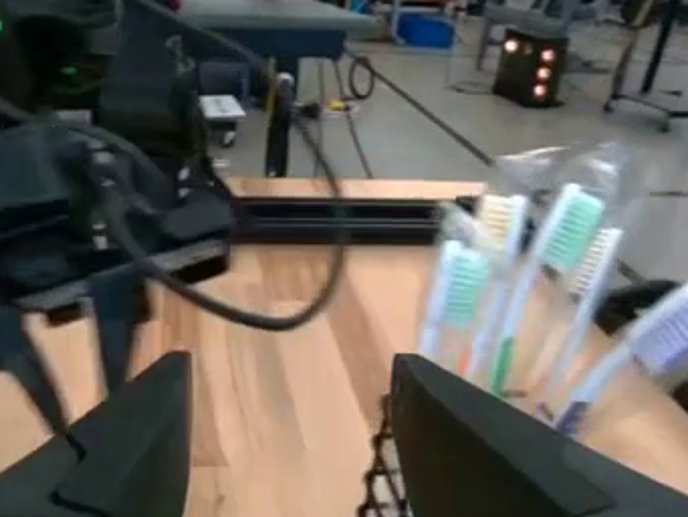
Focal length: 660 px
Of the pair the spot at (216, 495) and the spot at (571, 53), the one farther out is the spot at (571, 53).
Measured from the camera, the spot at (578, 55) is 533.4 centimeters away.
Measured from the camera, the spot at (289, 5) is 118.3 centimeters away.
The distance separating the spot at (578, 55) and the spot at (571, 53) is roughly 13.2 centimeters.
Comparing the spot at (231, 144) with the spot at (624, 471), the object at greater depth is the spot at (231, 144).
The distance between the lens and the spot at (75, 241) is 28.1 centimeters.
